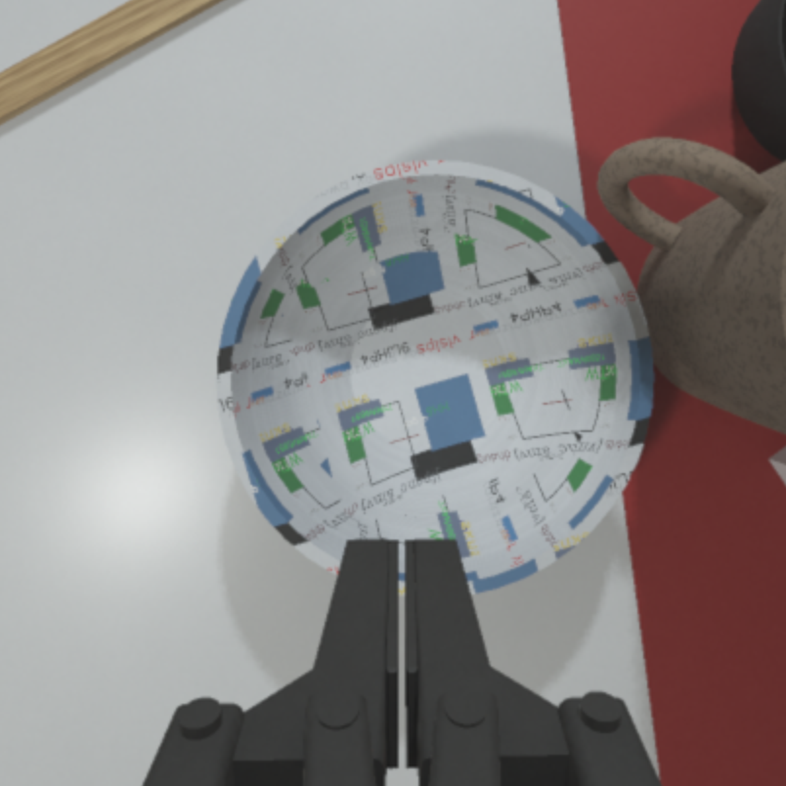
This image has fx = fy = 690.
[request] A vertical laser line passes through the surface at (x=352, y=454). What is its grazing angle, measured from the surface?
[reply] 47°
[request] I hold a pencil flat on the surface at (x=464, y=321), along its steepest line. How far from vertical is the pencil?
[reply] 90°
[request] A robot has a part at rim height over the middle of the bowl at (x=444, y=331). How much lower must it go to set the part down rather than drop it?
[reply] 4.7 cm
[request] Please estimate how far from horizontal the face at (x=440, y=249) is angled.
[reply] 46°
